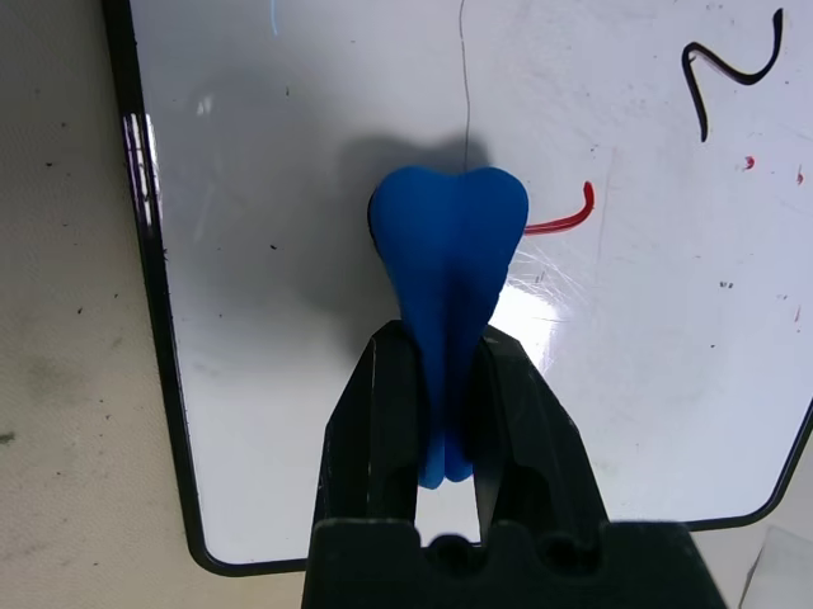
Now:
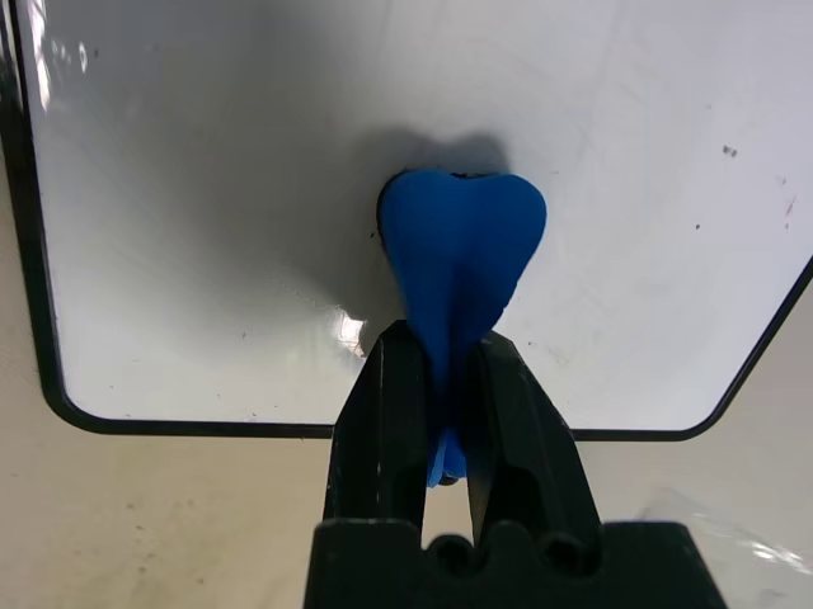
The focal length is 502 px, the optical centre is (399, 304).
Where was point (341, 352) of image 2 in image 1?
hidden
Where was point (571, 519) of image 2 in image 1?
on the gripper
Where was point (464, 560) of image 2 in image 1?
on the gripper
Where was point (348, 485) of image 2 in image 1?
on the gripper
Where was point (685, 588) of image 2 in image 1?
on the gripper
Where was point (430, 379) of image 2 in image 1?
on the gripper
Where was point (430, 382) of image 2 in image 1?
on the gripper
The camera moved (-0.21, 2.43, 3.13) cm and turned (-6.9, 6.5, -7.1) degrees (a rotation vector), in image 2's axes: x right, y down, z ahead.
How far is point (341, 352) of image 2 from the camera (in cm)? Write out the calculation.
Same point in image 1: hidden, so can't triangulate
Depth by eye ≈ 15.1 cm
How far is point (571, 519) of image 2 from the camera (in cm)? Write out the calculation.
Same point in image 1: it moves with the camera, so can't triangulate
Depth by eye ≈ 7.2 cm
